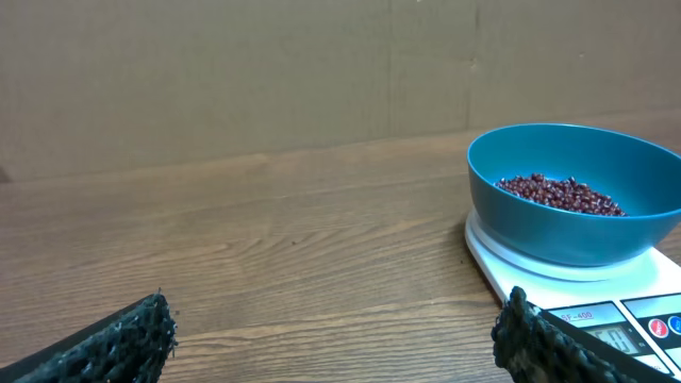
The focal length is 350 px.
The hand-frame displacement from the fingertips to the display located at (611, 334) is 19.1 cm to the right, 12.5 cm down and 10.3 cm forward.
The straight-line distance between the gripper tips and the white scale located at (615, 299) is 27.4 cm.
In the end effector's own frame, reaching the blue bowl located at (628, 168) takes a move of 26.5 cm to the right, 4.7 cm down and 22.5 cm forward.
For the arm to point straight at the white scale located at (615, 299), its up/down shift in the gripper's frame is 11.8 cm down.
